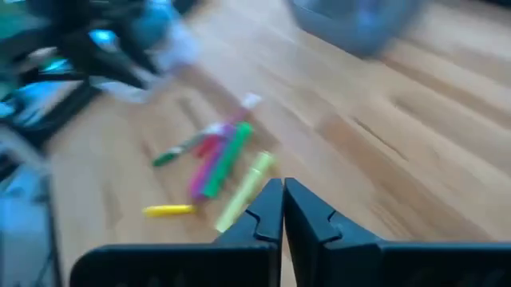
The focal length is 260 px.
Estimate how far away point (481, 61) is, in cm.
30.9
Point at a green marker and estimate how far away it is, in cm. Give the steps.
Pixel: (220, 171)
Endpoints: (208, 196), (247, 123)
Size in pixels = √((247 − 208)² + (196 − 123)²) = 83 px
Real size ≈ 12.0 cm
Distance from the camera = focal length × real size ÷ size in pixels = 260 × 12.0 ÷ 83 = 37.6 cm
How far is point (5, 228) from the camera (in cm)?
52.6
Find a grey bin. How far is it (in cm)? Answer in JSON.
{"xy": [355, 24], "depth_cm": 31.8}
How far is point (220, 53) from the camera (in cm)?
51.0
